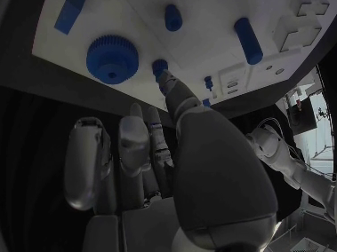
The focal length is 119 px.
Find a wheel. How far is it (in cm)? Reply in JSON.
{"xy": [110, 59], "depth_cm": 10.2}
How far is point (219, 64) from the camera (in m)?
0.185
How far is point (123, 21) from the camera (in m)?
0.087
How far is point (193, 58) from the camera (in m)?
0.139
